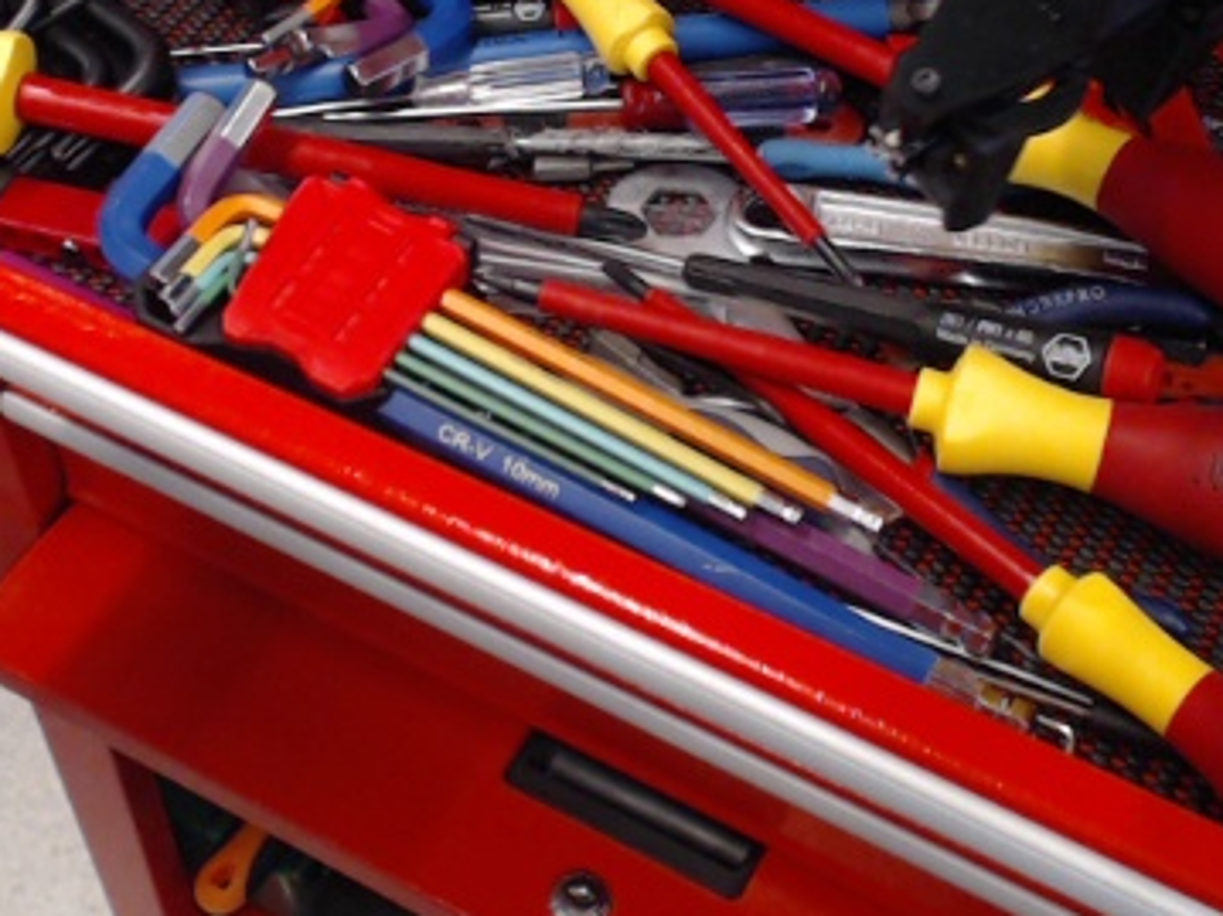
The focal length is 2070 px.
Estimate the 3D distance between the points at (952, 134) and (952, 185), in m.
0.015
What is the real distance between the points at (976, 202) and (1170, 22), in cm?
6.1
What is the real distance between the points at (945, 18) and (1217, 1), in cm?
6.6
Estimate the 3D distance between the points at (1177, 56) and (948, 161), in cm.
6.8
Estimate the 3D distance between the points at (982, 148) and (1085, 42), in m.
0.028
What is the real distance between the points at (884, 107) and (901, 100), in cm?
3.4
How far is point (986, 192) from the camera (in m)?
0.417
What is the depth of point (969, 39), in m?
0.392
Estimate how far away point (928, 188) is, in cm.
44.3
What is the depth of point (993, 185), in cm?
41.6
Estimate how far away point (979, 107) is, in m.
0.398
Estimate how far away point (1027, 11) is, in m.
0.395
